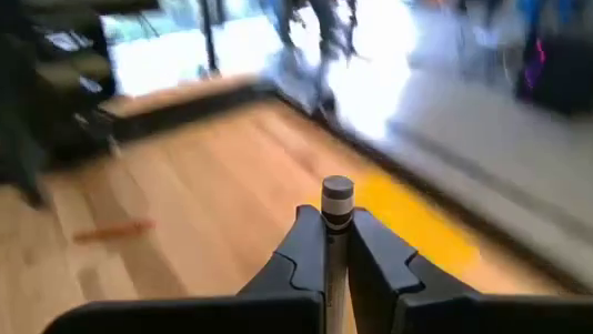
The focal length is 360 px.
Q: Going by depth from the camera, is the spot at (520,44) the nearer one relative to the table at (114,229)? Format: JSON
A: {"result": false}
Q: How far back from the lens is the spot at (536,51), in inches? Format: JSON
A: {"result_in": 99.4}
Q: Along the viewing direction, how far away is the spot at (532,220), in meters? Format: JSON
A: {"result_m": 1.671}
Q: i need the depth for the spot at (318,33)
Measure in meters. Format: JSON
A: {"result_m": 3.086}
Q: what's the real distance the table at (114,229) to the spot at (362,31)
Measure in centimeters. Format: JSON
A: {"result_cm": 382.0}
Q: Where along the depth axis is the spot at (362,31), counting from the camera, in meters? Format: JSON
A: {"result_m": 3.821}
